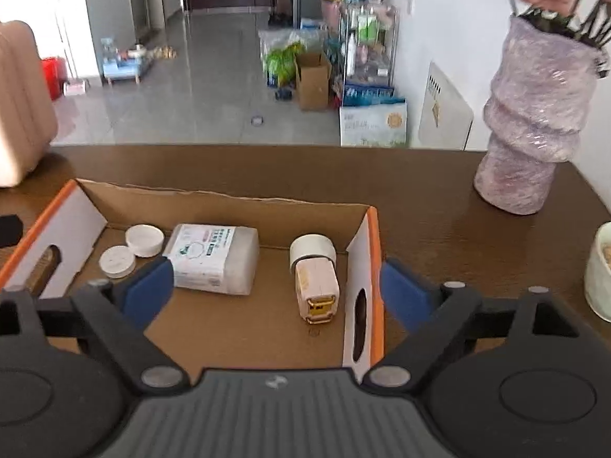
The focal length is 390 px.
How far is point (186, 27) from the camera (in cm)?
386.4
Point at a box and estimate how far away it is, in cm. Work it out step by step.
Location: (312, 64)
Opposite edges: (296, 81), (328, 81)
Size in pixels = 328 − 296 = 32 px
Real size ≈ 18.7 cm
Depth = focal length × real size / size in pixels = 390 × 18.7 / 32 = 227.9 cm
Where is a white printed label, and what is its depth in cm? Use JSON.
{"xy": [199, 250], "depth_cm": 35.5}
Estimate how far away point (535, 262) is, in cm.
37.7
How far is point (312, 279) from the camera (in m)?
0.331
